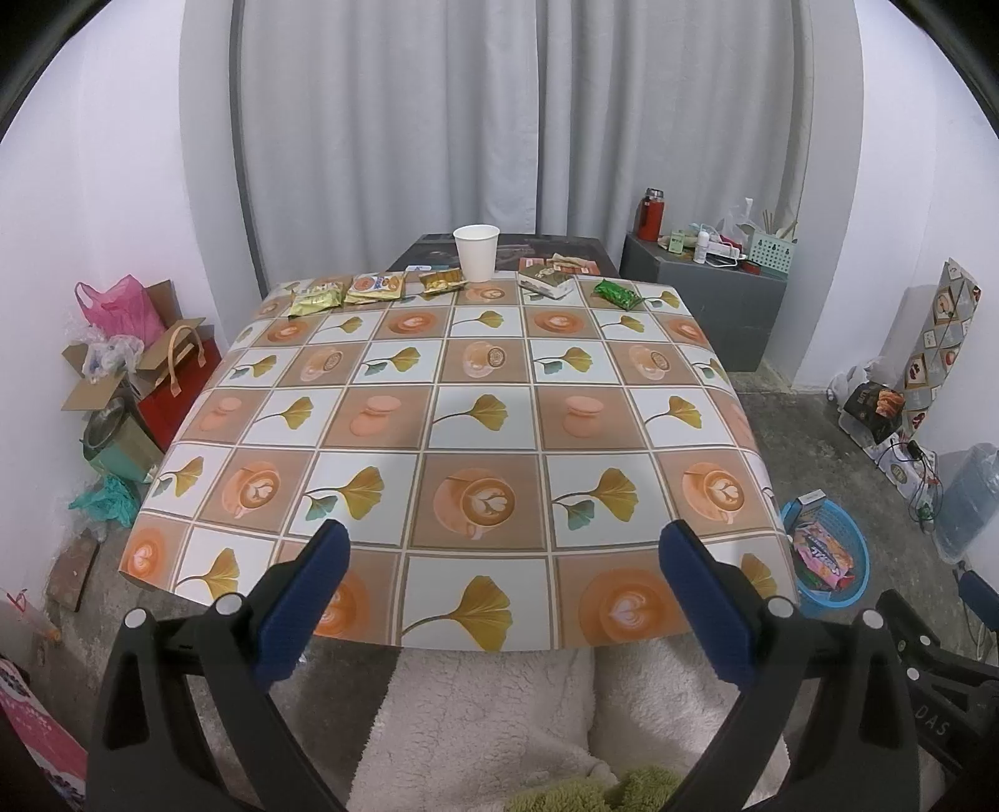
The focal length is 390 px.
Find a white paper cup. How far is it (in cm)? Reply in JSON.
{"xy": [477, 251], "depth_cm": 56.0}
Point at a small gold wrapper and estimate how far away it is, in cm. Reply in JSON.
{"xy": [441, 280], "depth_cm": 58.3}
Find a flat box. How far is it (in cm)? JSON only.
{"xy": [545, 278], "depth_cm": 56.1}
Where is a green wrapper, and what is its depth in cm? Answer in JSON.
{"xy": [617, 293], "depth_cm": 54.7}
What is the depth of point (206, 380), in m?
0.983
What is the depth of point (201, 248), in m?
0.819
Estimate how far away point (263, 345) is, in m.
0.474
